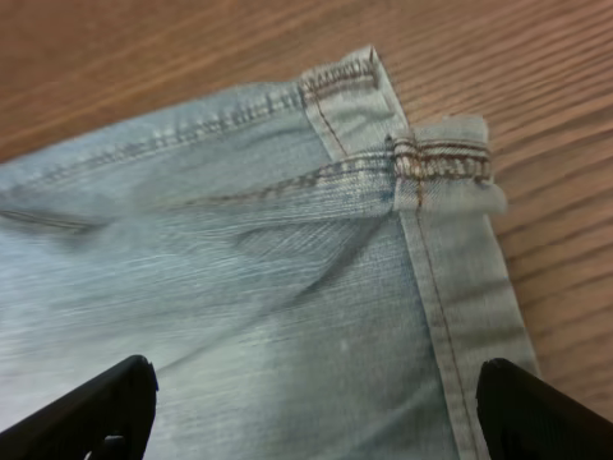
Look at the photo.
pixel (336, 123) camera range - 18.9 cm.
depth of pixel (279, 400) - 19.1 cm.
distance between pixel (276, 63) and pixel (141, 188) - 9.3 cm.
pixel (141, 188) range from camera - 21.4 cm.
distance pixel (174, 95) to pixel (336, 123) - 8.6 cm.
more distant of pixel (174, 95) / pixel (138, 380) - Pixel (174, 95).
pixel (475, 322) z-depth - 17.0 cm.
